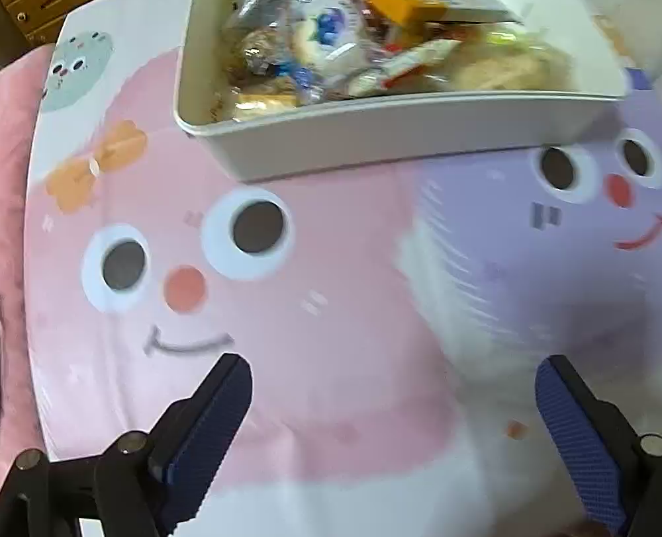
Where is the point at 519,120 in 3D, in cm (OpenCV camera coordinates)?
(12.7, -10.3, 24.7)

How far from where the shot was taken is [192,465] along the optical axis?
0.08 meters

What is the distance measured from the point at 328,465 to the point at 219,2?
1.238 ft

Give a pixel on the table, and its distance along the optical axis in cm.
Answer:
[326, 333], 27.0 cm

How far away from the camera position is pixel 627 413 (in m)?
0.24

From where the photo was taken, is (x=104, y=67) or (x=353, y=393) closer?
(x=353, y=393)

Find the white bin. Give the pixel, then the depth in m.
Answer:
(392,135), 0.255 m

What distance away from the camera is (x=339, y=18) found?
26.0cm

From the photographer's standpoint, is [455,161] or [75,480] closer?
[75,480]

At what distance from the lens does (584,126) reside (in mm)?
262

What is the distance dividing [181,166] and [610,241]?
355 millimetres

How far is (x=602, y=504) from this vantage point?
62 mm

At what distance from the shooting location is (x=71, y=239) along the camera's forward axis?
295mm

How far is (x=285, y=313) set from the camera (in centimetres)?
27.5

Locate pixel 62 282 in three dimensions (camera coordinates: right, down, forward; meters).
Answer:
(-0.224, 0.014, 0.286)

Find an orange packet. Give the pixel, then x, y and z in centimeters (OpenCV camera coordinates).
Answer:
(402, 2), at (4.5, -18.9, 24.4)

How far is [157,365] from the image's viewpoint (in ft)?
0.88

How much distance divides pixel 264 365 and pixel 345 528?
12.5 centimetres

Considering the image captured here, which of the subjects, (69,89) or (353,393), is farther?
(69,89)

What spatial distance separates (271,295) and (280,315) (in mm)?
15
